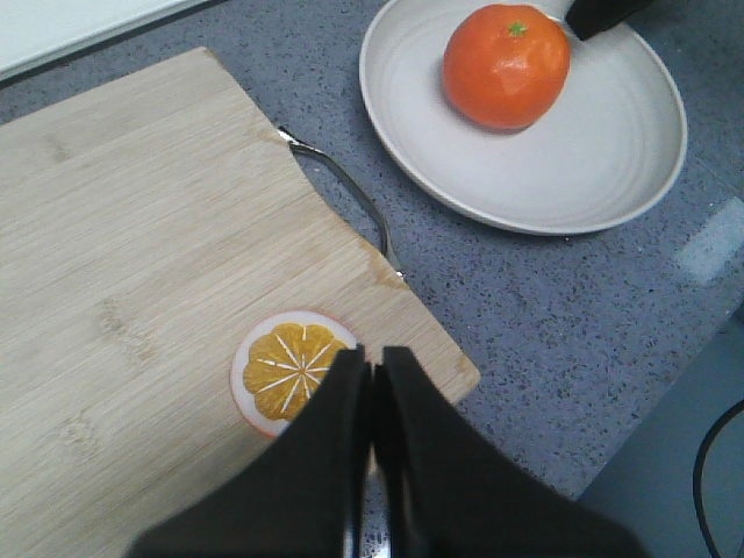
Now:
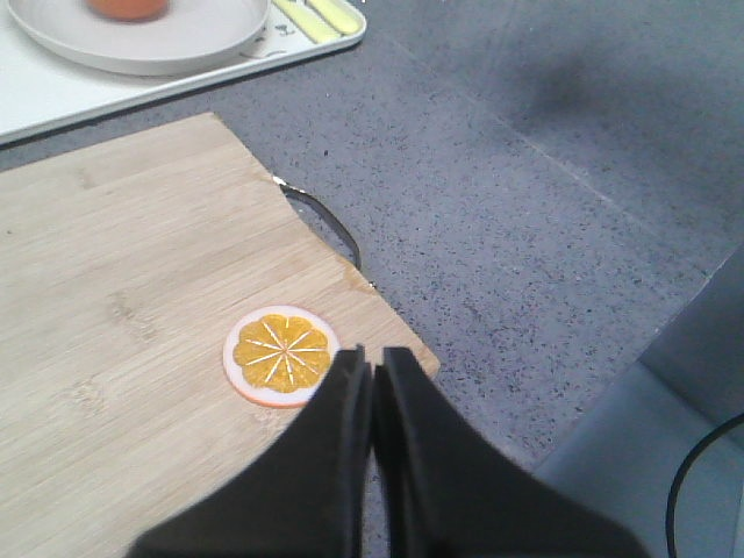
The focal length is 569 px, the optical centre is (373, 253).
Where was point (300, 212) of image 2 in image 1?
[315, 175]
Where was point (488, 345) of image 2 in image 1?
[535, 340]
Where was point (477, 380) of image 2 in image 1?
[521, 385]
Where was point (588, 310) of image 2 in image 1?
[650, 290]
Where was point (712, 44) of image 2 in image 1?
out of view
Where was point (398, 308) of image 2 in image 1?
[430, 297]
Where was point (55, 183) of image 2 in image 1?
[21, 155]
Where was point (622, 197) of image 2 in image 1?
[695, 137]
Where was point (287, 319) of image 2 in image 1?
[304, 328]
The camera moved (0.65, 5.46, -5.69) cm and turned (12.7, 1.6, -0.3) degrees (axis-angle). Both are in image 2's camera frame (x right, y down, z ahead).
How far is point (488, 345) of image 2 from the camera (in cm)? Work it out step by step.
Same point in image 1: (535, 340)
Lens distortion: small
With the camera's turn undone = (535, 340) rotated by (-12.7, -1.6, 0.3) degrees = (526, 476)
Disparity in y = 476 - 345 = 131 px
Pixels from centre = 476 - 253 = 223 px
Depth = (focal length * move down - pixels from centre * move ahead) / disparity = (569 * 5.46 - 223 * (-5.69)) / 131 = (3106.74 - (-1268.87)) / 131 = 4375.61 / 131 = 33.4 cm
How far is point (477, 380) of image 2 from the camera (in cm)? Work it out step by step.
Same point in image 1: (521, 385)
Lens distortion: small
With the camera's turn undone = (521, 385) rotated by (-12.7, -1.6, 0.3) degrees = (514, 527)
Disparity in y = 527 - 380 = 147 px
Pixels from centre = 527 - 253 = 274 px
Depth = (focal length * move down - pixels from centre * move ahead) / disparity = (569 * 5.46 - 274 * (-5.69)) / 147 = (3106.74 - (-1559.06)) / 147 = 4665.8 / 147 = 31.7 cm
